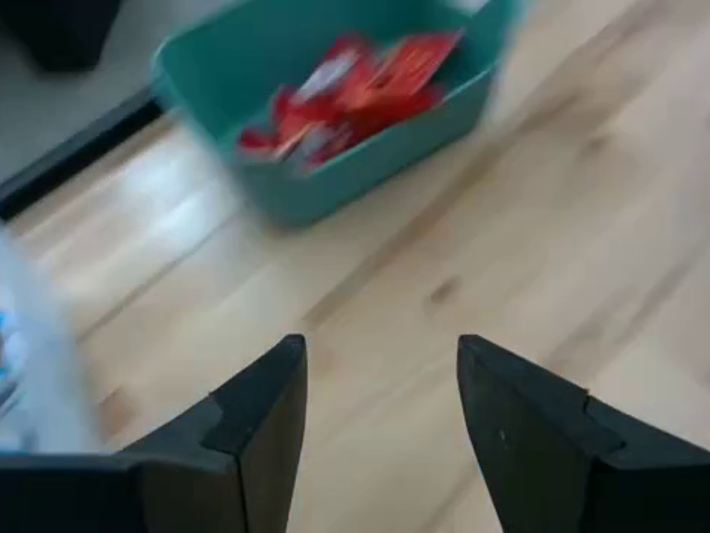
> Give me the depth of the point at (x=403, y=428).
Roughly 23.0 cm
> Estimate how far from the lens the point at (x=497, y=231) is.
Roughly 28.2 cm
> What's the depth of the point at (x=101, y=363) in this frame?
Roughly 27.3 cm
